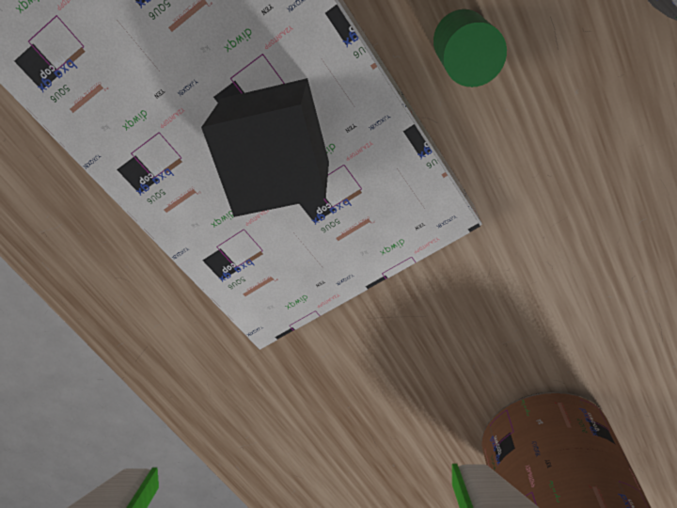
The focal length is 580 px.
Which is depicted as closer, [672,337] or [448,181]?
[448,181]

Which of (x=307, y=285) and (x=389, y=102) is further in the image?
(x=307, y=285)

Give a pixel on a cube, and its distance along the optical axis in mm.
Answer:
(268, 148), 204 mm

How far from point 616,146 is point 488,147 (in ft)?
0.185

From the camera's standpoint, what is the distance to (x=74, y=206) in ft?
0.916

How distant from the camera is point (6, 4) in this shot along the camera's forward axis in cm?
21.5

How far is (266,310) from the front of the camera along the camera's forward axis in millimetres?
284

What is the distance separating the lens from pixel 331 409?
345 mm

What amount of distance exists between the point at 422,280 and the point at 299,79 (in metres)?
0.122

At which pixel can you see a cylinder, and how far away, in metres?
[469,48], 0.208 metres

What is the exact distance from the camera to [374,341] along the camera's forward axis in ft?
1.042

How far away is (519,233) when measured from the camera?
0.925 feet

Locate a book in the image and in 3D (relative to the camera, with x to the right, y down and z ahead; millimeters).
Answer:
[164, 174], at (-74, -34, 249)

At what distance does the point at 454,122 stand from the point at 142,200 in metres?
0.141

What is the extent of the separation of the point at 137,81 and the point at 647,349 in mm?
288

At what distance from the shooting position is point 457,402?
0.339 m

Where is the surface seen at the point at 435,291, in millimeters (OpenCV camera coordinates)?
(50, 19, 300)

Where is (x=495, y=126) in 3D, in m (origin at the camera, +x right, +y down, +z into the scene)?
(0.069, -0.056, 0.255)

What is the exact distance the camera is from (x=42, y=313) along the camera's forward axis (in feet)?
3.948

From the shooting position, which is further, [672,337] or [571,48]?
[672,337]
